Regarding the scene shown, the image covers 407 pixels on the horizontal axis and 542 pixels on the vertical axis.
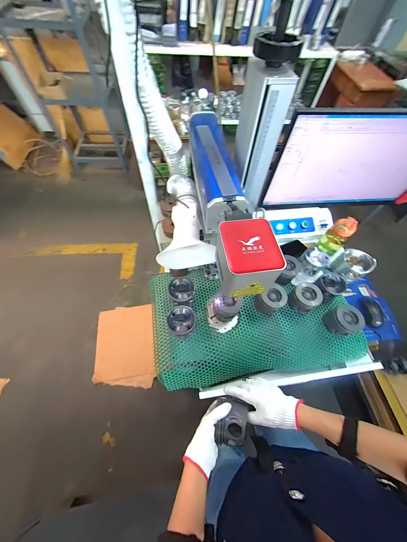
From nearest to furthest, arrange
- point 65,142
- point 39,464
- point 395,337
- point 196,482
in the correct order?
point 196,482 → point 395,337 → point 39,464 → point 65,142

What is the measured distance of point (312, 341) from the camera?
0.694 m

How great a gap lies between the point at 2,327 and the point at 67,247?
71.5cm

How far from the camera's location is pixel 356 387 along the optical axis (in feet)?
3.896

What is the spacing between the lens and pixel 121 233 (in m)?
2.399

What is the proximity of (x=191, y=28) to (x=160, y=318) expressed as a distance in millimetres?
2724

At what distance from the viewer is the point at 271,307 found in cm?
68.3

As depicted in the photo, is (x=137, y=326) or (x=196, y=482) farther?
(x=137, y=326)

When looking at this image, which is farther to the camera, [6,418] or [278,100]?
[6,418]

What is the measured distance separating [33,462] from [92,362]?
0.569 metres

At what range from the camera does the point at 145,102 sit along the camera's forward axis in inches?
23.52

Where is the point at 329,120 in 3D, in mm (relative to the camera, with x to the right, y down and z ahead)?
(277, -332, 447)

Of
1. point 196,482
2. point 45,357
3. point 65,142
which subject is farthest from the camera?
point 65,142

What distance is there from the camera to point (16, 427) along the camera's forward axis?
1.208 m

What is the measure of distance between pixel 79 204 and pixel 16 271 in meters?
1.016

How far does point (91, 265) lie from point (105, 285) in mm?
227

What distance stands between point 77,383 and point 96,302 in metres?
0.536

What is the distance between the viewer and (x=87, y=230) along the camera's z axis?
2373 mm

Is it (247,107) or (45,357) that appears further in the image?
(45,357)

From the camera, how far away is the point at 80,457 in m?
1.181

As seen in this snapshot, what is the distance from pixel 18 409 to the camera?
124.7 centimetres

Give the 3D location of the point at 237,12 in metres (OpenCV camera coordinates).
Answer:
(0.299, -2.289, 1.802)

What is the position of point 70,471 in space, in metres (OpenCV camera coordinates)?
(-0.749, 1.133, 1.148)
